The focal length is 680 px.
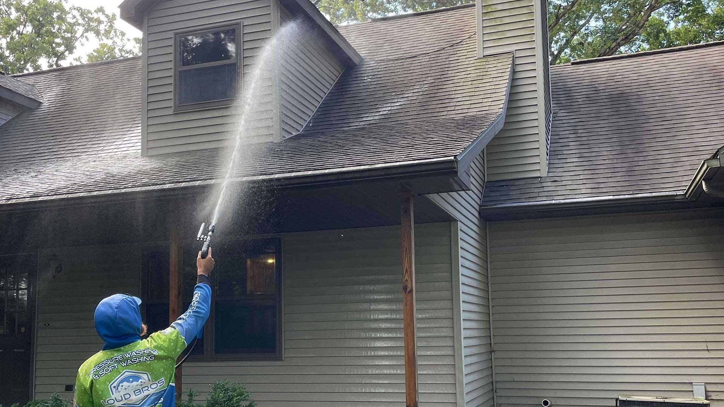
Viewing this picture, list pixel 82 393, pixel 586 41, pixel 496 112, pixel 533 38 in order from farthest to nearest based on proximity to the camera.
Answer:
1. pixel 586 41
2. pixel 533 38
3. pixel 496 112
4. pixel 82 393

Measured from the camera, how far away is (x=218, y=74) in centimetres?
891

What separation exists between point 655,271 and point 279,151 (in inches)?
198

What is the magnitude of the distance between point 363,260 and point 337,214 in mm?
1128

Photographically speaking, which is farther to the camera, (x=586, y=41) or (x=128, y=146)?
(x=586, y=41)

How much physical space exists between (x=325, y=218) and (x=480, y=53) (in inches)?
160

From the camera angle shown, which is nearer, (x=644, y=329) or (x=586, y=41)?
(x=644, y=329)

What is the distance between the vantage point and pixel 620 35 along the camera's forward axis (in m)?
19.8

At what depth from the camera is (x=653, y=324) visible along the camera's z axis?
28.3ft

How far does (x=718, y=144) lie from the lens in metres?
8.98

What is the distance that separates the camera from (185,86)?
29.7 ft

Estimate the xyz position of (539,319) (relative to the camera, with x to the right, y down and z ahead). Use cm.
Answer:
(236, 154, 909)

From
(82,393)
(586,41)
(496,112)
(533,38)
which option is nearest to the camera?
(82,393)

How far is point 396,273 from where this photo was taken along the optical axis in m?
8.32

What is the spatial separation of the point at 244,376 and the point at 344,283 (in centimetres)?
174

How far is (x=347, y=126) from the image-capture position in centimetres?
871

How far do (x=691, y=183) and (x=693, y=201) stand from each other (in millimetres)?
628

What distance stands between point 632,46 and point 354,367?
17.0 meters

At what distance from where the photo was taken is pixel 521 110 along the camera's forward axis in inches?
387

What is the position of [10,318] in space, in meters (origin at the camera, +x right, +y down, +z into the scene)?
(-5.15, 1.69, 10.00)

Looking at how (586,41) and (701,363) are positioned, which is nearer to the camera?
(701,363)

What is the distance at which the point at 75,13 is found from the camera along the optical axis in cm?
2630

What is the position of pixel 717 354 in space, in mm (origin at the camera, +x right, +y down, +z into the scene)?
(4337, 1845, 8336)
